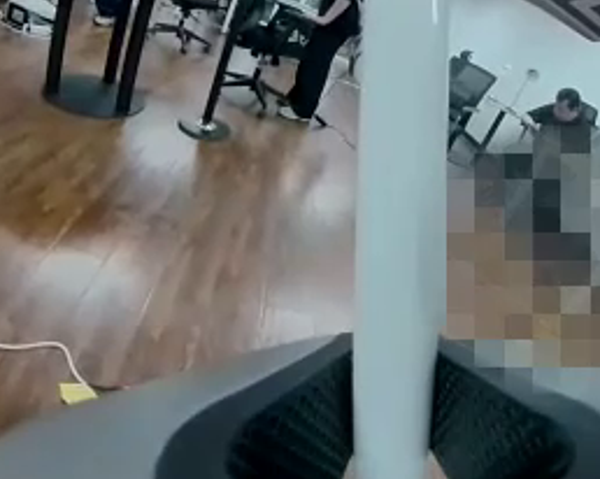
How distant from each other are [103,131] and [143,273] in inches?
35.01

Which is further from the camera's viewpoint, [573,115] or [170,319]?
[573,115]

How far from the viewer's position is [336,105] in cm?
341.1

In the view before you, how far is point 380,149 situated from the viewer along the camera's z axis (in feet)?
0.295

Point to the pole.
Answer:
(403, 94)

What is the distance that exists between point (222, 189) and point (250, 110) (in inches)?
43.86

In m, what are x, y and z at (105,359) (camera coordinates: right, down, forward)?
(-0.480, 0.301, 0.861)

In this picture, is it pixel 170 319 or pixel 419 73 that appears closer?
pixel 419 73

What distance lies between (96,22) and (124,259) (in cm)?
297.2

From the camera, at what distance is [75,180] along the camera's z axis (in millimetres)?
1279

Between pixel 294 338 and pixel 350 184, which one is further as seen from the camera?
pixel 350 184

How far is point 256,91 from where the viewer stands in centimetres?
246.1

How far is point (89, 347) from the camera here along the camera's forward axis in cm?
86.5

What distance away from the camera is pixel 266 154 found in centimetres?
200.8

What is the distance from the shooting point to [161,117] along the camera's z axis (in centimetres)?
189.1

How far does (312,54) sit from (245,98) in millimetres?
637

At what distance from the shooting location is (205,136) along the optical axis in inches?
74.49

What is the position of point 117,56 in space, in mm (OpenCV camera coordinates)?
(-1130, -1010, 1880)
